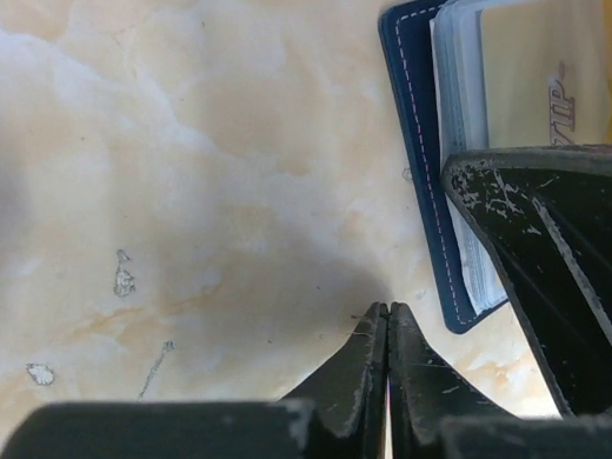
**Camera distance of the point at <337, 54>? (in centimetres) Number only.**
12.7

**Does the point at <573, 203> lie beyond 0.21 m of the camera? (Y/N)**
N

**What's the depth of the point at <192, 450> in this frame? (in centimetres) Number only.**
3.2

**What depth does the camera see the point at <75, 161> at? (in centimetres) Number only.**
10.8

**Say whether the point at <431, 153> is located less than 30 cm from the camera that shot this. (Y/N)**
Y

